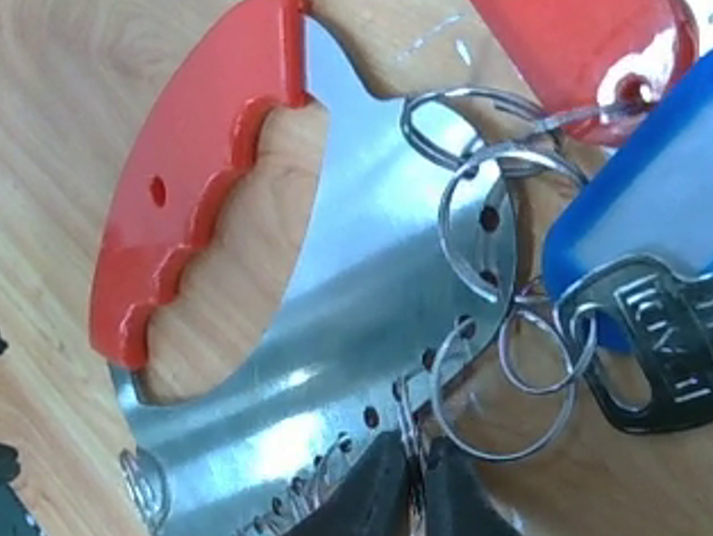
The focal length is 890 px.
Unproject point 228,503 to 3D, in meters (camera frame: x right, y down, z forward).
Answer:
(-0.029, 0.054, 0.203)

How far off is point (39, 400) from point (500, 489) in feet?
0.624

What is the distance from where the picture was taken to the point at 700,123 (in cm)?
10.2

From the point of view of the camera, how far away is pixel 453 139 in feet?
0.447

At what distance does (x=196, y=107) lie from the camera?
18.4cm

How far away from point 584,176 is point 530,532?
5.8cm

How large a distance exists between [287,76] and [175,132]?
0.040 m

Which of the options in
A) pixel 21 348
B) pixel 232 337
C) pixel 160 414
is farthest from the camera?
pixel 21 348

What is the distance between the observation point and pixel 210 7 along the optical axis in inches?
7.24

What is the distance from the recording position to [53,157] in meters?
0.250

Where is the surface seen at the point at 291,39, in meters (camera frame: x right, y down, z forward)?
(-0.011, -0.039, 0.159)

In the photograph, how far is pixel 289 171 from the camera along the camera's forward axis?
0.172m

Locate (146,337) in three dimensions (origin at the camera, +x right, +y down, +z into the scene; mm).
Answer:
(-52, 18, 226)

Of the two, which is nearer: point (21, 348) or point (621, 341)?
point (621, 341)

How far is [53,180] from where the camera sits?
0.827 feet

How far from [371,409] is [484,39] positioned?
68 millimetres

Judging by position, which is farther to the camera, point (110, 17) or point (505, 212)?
point (110, 17)

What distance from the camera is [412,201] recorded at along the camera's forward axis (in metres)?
0.144

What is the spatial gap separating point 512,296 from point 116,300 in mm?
122

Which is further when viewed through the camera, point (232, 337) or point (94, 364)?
point (94, 364)

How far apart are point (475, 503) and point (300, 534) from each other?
0.023 metres

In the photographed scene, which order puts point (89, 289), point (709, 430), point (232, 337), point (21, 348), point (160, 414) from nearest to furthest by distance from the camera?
point (709, 430) < point (232, 337) < point (160, 414) < point (89, 289) < point (21, 348)

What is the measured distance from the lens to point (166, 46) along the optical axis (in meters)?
0.198
